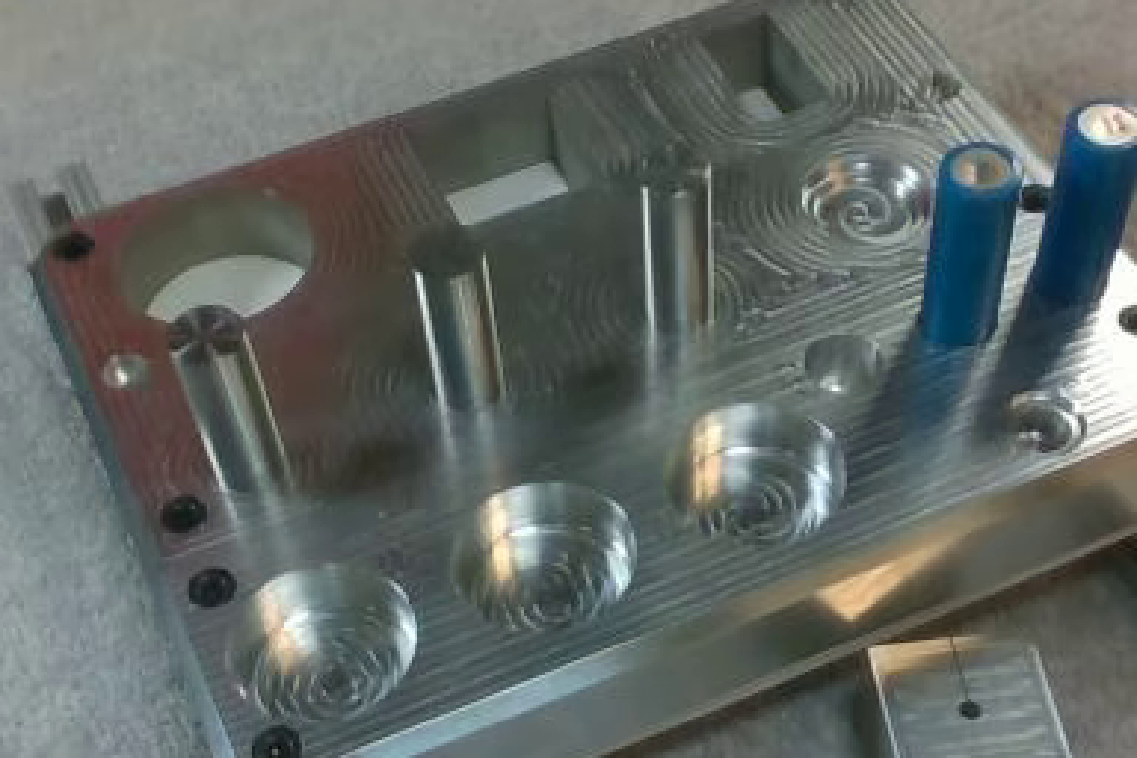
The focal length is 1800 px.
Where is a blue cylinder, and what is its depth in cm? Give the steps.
Pixel: (978, 179)
Endpoints: (957, 349), (983, 143)
Span in the image = sqrt((983 - 957)^2 + (349 - 143)^2) = 208 px
Real span: about 4.9 cm
Depth = focal length * real span / span in the image = 1800 * 4.9 / 208 = 42.4 cm
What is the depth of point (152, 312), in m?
0.454
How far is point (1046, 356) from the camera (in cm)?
42.1
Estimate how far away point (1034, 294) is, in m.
0.432
